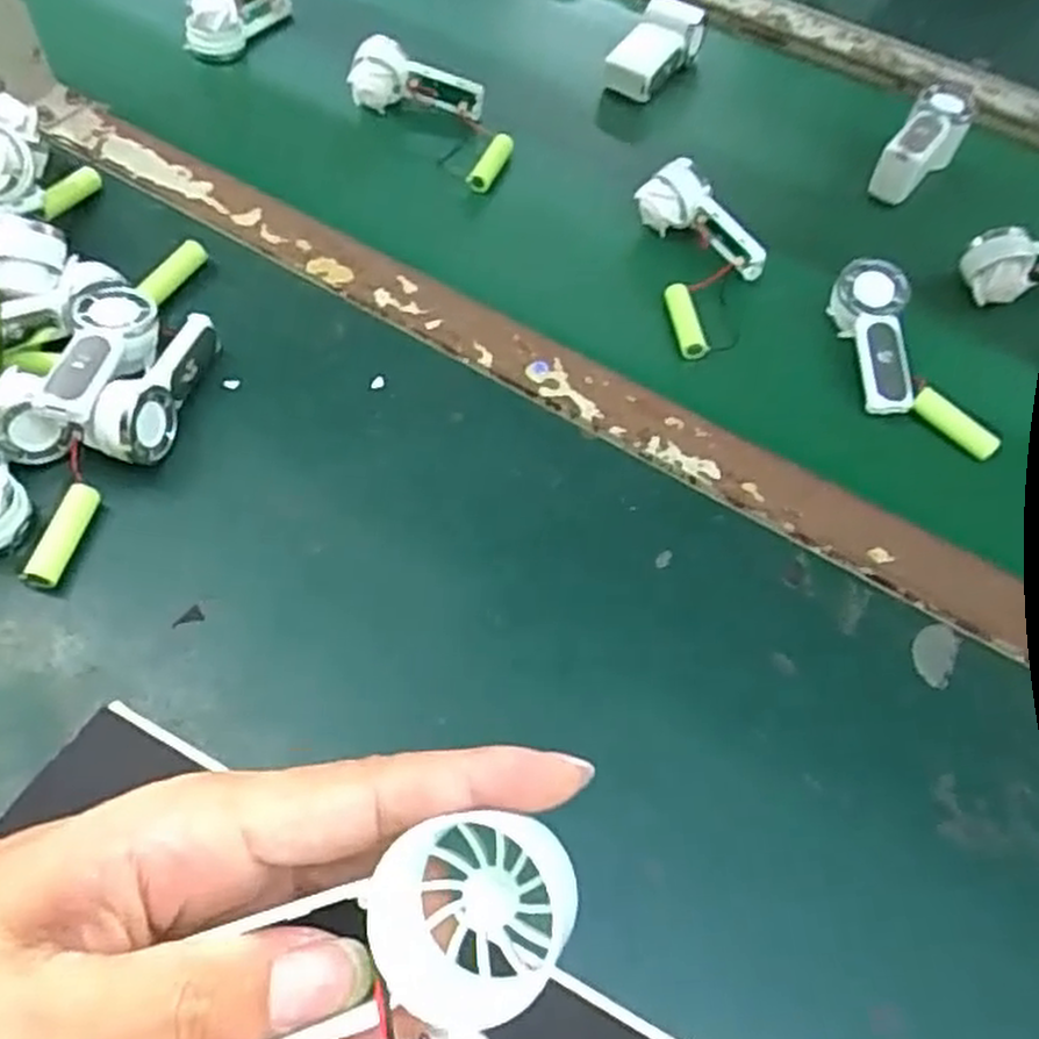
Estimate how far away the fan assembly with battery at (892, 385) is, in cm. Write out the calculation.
Opposite edges: (858, 258), (976, 461)
Real span: about 13.2 cm
Span in the image = sqrt((976 - 858)^2 + (461 - 258)^2) = 235 px
Focal length: about 900 px
Depth = focal length * real span / span in the image = 900 * 13.2 / 235 = 50.6 cm
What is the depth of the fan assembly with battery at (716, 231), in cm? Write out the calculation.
Opposite edges: (657, 171), (709, 352)
Real span: about 11.5 cm
Span in the image = sqrt((709 - 657)^2 + (352 - 171)^2) = 188 px
Depth = focal length * real span / span in the image = 900 * 11.5 / 188 = 55.1 cm
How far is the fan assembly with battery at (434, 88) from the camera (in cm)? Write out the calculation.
Opposite edges: (356, 49), (509, 162)
Real span: about 13.0 cm
Span in the image = sqrt((509 - 356)^2 + (162 - 49)^2) = 190 px
Depth = focal length * real span / span in the image = 900 * 13.0 / 190 = 61.6 cm
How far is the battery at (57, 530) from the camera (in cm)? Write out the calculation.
Opposite edges: (89, 485), (34, 586)
Real span: about 5.4 cm
Span in the image = sqrt((89 - 34)^2 + (586 - 485)^2) = 115 px
Depth = focal length * real span / span in the image = 900 * 5.4 / 115 = 42.3 cm
